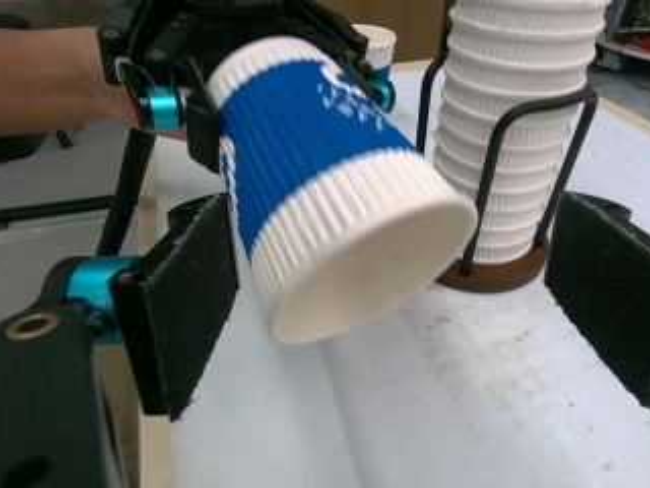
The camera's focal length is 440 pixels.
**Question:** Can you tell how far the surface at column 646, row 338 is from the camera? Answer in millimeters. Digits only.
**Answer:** 74

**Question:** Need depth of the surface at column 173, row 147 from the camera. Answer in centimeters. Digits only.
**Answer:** 45

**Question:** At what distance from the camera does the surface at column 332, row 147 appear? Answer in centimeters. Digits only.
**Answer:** 12

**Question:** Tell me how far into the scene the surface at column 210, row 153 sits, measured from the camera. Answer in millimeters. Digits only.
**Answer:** 157

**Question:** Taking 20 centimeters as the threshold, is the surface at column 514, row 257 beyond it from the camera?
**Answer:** yes

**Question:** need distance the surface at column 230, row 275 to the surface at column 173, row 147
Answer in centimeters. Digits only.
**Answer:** 37

